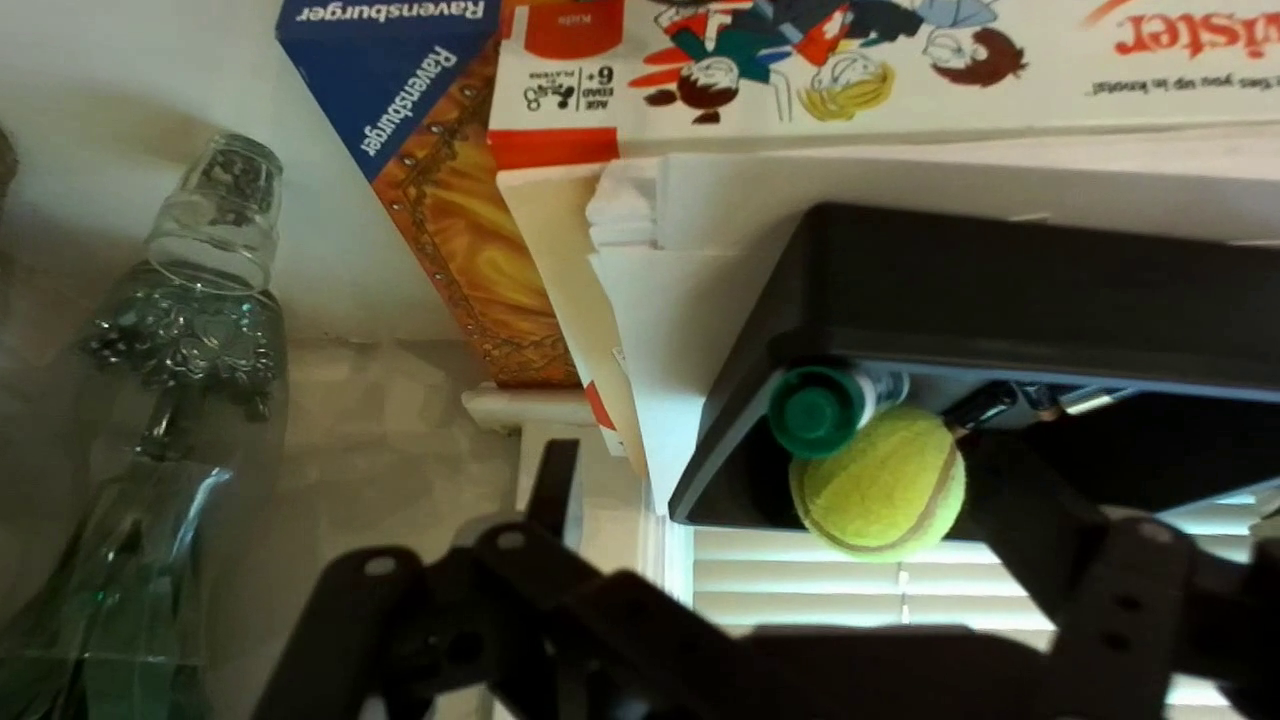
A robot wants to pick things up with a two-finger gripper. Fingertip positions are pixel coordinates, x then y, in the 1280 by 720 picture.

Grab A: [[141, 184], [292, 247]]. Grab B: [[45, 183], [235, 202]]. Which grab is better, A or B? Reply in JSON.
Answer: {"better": "A", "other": "finger_hits_object"}

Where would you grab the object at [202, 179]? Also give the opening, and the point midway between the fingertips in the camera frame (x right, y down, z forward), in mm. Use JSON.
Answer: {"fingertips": [[135, 183], [306, 241]], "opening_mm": 71, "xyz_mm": [-194, -70, 341]}

